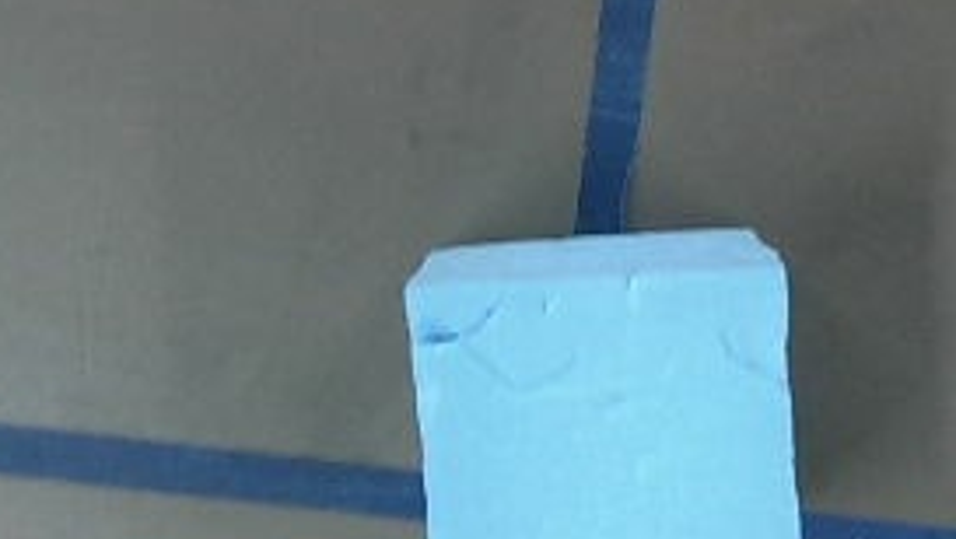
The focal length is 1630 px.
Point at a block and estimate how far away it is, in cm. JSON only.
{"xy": [600, 372], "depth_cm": 25.0}
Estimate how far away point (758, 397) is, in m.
0.251
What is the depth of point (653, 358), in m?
0.250
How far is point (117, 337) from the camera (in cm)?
30.4
